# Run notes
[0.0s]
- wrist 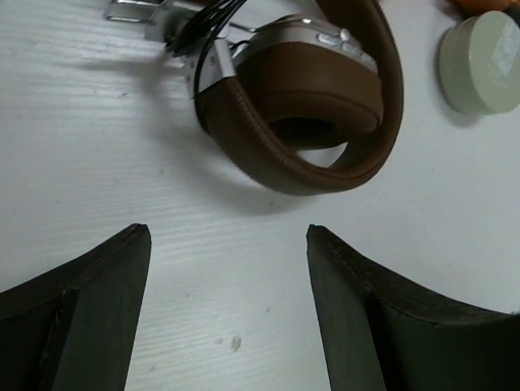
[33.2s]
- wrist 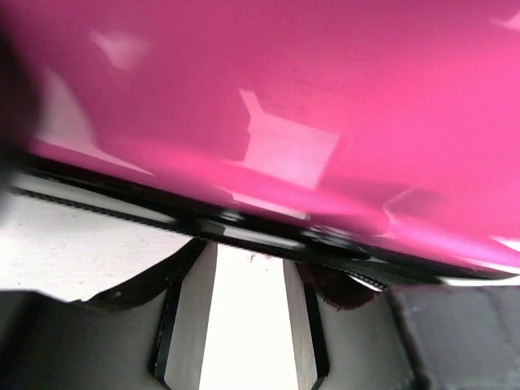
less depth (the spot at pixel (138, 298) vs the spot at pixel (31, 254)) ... The spot at pixel (138, 298)
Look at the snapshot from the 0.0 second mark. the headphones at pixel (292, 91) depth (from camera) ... 16.7cm
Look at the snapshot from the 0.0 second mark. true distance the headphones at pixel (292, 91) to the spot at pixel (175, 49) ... 5.5cm
